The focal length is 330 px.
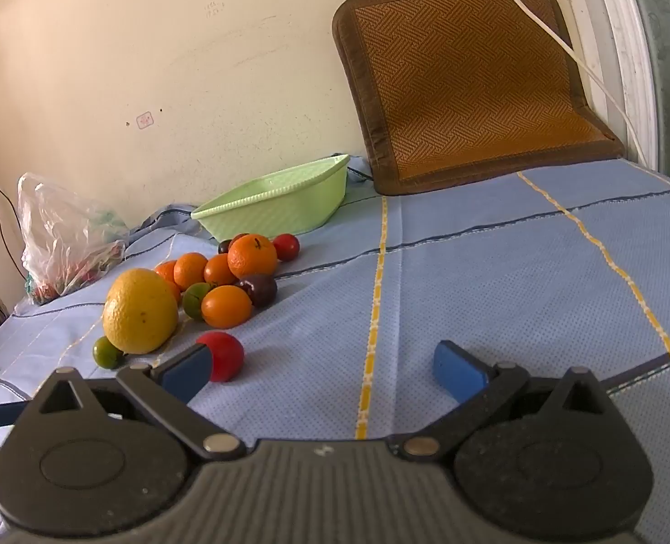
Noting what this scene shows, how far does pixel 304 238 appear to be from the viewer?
1.119ft

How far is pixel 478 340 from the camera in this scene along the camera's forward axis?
156 mm

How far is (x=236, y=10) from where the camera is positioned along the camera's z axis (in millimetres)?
387

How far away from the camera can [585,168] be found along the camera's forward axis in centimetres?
29.4

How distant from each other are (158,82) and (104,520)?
1.983ft

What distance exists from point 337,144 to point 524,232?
34.5cm

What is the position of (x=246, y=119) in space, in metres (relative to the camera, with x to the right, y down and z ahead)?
(-0.136, -0.239, 0.481)

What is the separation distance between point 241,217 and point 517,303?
0.282m

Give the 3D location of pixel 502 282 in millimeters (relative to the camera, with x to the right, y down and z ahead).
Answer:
(101, 7, 187)

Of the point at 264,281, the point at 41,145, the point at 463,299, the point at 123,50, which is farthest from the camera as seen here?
the point at 41,145

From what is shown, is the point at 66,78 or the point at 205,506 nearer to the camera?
the point at 205,506

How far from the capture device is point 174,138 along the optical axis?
0.501 metres

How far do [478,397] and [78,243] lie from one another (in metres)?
0.642

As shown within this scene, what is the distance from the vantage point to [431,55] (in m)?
0.389

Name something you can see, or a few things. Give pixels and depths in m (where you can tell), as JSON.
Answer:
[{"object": "empty green basket", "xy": [280, 204], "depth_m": 0.332}, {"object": "brown woven cushion", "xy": [471, 79], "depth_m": 0.402}, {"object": "lone red tomato", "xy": [222, 355], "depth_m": 0.175}, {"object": "clear plastic bag", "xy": [64, 242]}, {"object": "white cable", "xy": [572, 54]}, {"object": "big yellow citrus", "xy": [140, 311], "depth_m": 0.211}]

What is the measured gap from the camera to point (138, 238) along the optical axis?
555mm

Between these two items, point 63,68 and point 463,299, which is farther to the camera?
point 63,68

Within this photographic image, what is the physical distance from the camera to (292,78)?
0.445m
